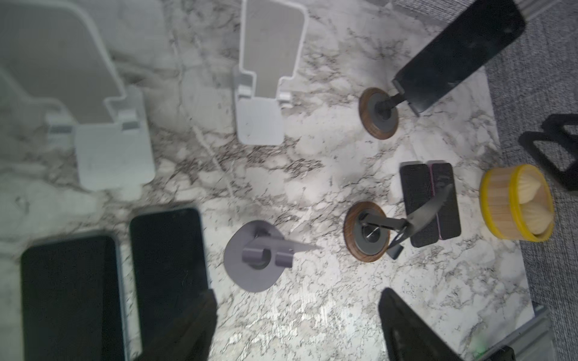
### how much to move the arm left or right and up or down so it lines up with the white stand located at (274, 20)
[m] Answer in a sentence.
The lateral and vertical move bringing the gripper in line with the white stand located at (274, 20) is 0.021 meters left and 0.132 meters up.

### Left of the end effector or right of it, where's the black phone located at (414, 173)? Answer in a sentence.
The side of the gripper that the black phone located at (414, 173) is on is the right.

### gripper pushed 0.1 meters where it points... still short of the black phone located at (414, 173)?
Yes.

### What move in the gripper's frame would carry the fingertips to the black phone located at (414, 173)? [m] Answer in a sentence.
The hand-frame displacement from the fingertips to the black phone located at (414, 173) is 0.226 meters right, 0.070 meters down and 0.290 meters forward.

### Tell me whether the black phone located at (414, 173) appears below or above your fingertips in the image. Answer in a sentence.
In the image, the black phone located at (414, 173) is above the fingertips.

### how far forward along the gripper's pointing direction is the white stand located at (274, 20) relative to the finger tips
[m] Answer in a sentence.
Measured along the approach axis, the fingertips are short of the white stand located at (274, 20) by 0.179 meters.

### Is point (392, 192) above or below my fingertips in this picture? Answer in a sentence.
In the picture, point (392, 192) is above the fingertips.

